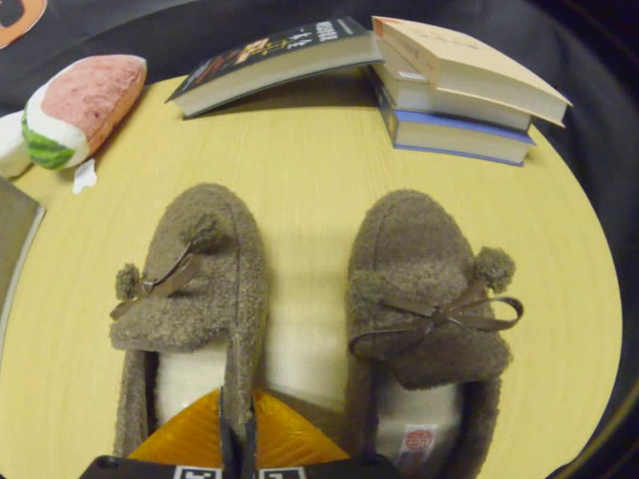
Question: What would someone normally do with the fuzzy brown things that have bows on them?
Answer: Wear them on their feet

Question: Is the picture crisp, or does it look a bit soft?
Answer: A bit soft and grainy

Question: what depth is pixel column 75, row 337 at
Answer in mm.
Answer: roughly 154 millimeters

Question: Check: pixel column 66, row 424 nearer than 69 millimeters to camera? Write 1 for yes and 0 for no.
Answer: 0

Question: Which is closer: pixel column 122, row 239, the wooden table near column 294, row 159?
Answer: pixel column 122, row 239

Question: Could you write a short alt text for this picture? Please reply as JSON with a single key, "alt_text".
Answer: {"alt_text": "Two fuzzy brown slippers with bows and pom-poms on a pale yellow tabletop, with books and a watermelon-patterned object behind them."}

